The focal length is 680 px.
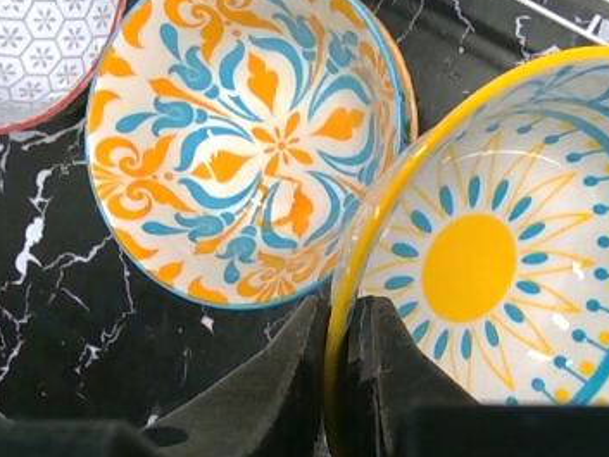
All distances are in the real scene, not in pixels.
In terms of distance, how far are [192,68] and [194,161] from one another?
3.7 centimetres

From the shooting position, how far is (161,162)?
0.276 meters

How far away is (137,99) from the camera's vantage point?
0.872ft

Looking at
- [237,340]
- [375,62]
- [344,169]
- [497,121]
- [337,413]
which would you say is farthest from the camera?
[237,340]

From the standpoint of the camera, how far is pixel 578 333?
0.629 feet

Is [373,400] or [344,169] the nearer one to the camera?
[373,400]

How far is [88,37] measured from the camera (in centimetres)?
28.5

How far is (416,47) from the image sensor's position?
11.19 inches

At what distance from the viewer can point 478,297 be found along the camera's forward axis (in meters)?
0.194

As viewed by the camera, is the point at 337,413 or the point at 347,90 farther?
the point at 347,90

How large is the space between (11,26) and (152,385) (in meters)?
0.170

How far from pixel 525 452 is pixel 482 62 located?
265 mm

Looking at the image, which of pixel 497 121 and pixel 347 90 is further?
pixel 347 90

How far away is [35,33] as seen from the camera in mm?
299

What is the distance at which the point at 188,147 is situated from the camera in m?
0.284

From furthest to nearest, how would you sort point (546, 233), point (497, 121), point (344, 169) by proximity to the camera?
point (344, 169)
point (546, 233)
point (497, 121)

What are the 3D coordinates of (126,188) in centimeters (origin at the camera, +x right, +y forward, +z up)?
(-6.6, 26.3, 1.5)

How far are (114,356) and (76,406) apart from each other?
33 millimetres

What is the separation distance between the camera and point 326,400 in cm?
12.2

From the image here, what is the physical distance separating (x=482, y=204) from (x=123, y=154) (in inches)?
5.61

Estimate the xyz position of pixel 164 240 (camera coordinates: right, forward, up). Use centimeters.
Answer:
(-5.1, 26.0, -0.5)

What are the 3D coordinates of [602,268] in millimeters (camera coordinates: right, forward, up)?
(87, 189, -12)

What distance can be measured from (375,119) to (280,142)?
4.7cm
